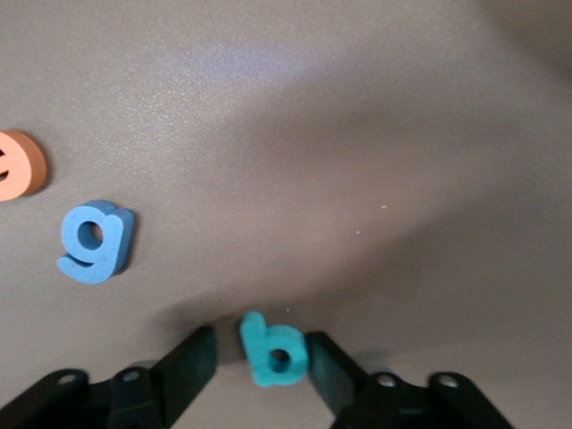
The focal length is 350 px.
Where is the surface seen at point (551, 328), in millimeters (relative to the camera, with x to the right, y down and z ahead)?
(106, 45, 137)

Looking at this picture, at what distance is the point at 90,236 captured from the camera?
0.138m

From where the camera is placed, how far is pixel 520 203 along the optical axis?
12.5 centimetres

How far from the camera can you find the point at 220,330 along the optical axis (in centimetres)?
14.8

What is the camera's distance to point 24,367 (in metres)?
0.161

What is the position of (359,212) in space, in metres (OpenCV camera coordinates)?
(0.027, -0.001, 0.130)

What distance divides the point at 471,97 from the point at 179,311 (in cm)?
13.9

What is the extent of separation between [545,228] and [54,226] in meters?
0.192

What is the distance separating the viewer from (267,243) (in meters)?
0.136

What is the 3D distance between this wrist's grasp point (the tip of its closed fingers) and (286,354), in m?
0.018

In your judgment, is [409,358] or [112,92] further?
[409,358]

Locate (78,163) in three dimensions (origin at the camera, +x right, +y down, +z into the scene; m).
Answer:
(-0.081, -0.020, 0.132)

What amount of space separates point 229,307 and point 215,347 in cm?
2.0

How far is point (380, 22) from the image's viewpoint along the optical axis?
113 millimetres

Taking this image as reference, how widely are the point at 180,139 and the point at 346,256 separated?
0.252 feet

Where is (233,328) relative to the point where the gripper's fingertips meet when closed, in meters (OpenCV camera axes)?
(-0.013, -0.012, -0.016)

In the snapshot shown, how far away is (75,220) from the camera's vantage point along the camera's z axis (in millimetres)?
131

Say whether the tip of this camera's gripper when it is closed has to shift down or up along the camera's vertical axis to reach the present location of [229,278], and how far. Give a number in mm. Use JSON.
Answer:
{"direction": "up", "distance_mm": 34}

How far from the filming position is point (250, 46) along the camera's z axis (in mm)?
118

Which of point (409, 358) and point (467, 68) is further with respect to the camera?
point (409, 358)

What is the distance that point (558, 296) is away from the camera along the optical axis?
0.438 feet

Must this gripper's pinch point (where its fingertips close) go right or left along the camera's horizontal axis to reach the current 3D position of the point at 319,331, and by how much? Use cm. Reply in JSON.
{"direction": "right", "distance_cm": 2.4}

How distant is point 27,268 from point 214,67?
11.6 cm

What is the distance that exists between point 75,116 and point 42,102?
0.013 metres
